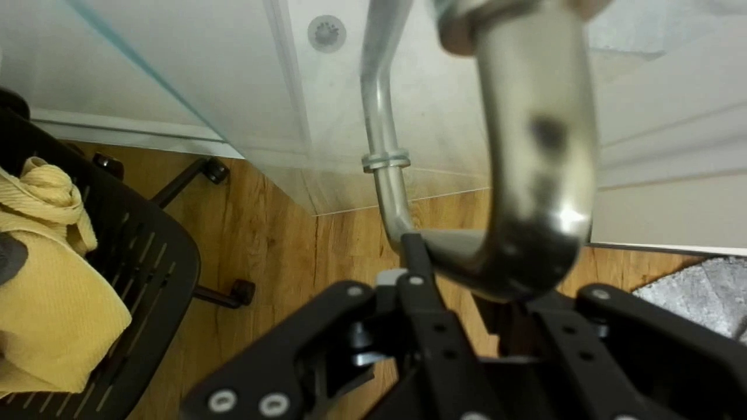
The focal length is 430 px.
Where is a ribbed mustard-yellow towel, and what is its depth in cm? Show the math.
Pixel: (66, 318)
Edges: (65, 174), (65, 391)
Size in pixels = 391 - 174 = 217 px
Physical size ≈ 32.2 cm
Depth = focal length × physical size / size in pixels = 430 × 32.2 / 217 = 63.8 cm
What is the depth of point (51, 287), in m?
0.61
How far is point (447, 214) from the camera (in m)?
1.21
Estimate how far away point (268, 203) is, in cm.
116.6
